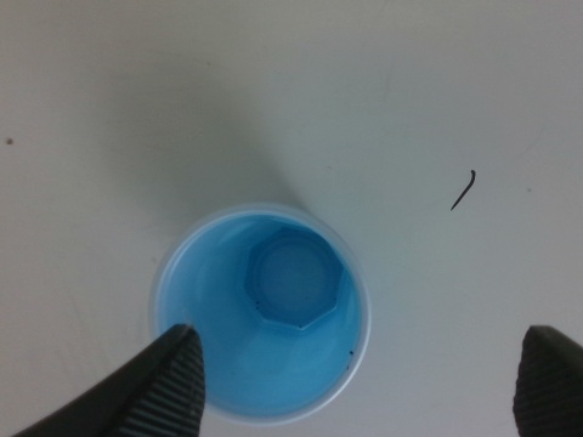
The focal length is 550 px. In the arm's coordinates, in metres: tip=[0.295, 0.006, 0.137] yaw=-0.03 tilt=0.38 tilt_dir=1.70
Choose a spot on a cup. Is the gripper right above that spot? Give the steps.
Cup: at (264, 317)
Going straight down, the gripper lands at: (361, 301)
Offset right in the picture ≈ -0.045 m
Offset up in the picture ≈ -0.007 m
Picture right, in the arm's axes = (cos(yaw), sin(yaw)) = (cos(-0.03), sin(-0.03)) = (1.000, -0.030)
Picture up, in the arm's axes = (-sin(yaw), cos(yaw)) = (0.030, 1.000)
Move = offset right × picture right + offset up × picture up = -0.045 × (1.000, -0.030) + (-0.007) × (0.030, 1.000) = (-0.045, -0.006) m
Target = tip + move = (0.295, 0.006) + (-0.045, -0.006) = (0.250, 0.000) m
Distance to move = √((-0.045)² + (-0.006)²) = 0.045 m
Lined up (within 0.02 m)? 0.045 ≥ 0.02, so no
